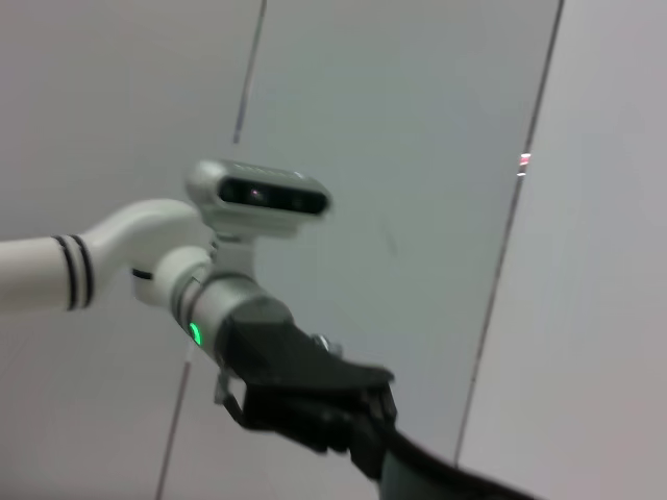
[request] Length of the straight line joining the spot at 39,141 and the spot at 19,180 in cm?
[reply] 5.0
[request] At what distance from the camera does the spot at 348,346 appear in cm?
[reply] 84.5
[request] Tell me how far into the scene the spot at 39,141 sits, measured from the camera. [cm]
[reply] 72.5
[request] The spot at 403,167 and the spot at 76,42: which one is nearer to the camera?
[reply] spot at 76,42
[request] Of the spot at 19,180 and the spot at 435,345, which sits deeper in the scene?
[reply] spot at 435,345
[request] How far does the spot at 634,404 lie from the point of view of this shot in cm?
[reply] 67.8
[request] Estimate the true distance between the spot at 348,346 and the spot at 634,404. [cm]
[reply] 34.6
